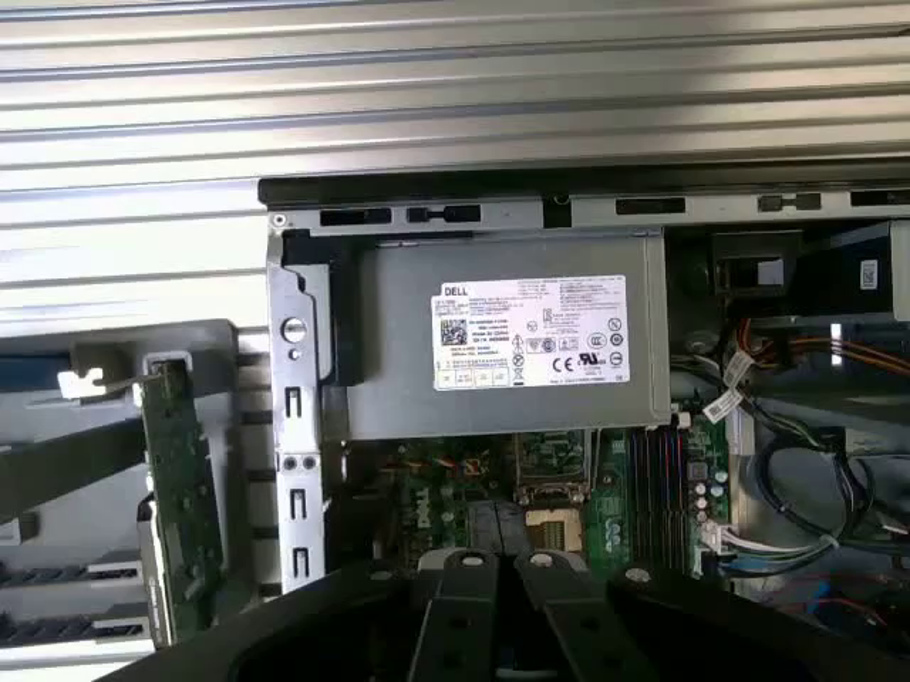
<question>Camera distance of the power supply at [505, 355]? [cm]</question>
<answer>22.2</answer>
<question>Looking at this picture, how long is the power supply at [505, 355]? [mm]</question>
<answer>120</answer>
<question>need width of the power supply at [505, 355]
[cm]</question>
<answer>7.7</answer>
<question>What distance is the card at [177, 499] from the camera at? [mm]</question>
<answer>314</answer>
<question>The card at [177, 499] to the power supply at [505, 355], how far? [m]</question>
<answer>0.215</answer>
